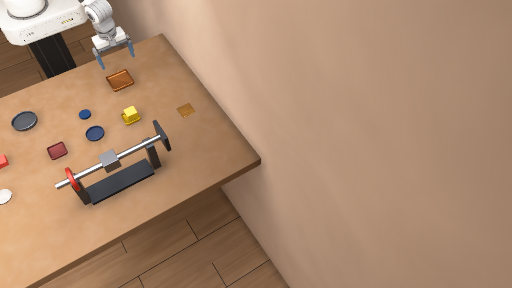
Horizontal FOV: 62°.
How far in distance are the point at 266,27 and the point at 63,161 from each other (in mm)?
917

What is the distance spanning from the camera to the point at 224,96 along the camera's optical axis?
152.3cm

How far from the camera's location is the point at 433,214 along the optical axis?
0.771m

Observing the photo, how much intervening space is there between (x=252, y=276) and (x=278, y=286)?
0.437 feet

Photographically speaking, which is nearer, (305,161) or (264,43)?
(264,43)

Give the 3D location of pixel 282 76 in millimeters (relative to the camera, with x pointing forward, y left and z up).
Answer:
(1044, -65, 166)

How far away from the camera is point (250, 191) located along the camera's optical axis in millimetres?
1824

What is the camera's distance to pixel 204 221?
2217 millimetres

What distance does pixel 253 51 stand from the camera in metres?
1.125

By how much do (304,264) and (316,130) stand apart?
0.785 m

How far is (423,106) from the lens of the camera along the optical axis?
0.664 metres

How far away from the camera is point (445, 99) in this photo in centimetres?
61.8

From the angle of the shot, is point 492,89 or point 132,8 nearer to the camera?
point 492,89

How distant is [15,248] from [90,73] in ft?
2.466

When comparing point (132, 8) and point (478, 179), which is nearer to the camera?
point (478, 179)

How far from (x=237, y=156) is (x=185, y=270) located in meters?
0.860

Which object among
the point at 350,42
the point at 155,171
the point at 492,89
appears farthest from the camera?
the point at 155,171

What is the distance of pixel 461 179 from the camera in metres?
0.666

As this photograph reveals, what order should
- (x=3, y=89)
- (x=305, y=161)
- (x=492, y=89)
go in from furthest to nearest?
(x=3, y=89) → (x=305, y=161) → (x=492, y=89)

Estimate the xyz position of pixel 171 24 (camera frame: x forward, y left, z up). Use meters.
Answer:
(1.688, 0.337, 0.476)

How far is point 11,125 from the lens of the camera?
158.2 cm

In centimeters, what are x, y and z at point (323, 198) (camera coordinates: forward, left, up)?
(117.3, -18.7, -15.1)

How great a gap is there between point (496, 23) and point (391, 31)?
173mm
